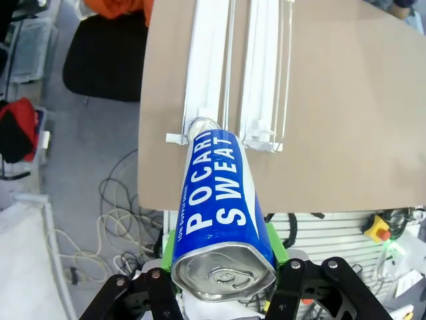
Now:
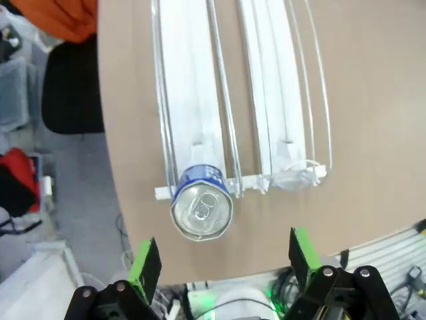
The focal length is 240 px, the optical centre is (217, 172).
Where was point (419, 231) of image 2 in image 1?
[362, 231]
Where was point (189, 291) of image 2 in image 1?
[164, 234]
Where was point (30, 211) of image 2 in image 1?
[25, 159]
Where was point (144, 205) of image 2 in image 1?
[155, 142]
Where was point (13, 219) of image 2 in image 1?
[5, 165]
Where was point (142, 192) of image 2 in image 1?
[157, 132]
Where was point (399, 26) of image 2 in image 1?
[363, 59]
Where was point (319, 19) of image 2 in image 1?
[300, 45]
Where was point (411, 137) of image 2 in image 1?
[355, 139]
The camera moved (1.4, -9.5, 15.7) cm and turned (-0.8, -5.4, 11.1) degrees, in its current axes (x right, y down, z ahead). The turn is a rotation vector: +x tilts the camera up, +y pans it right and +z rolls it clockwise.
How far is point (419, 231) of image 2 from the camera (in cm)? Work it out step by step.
In image 1: (362, 231)
Lens distortion: too large to triangulate
Depth ≈ 54.0 cm
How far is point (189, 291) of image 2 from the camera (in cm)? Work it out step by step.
In image 1: (164, 234)
Lens distortion: too large to triangulate
Depth ≈ 52.4 cm
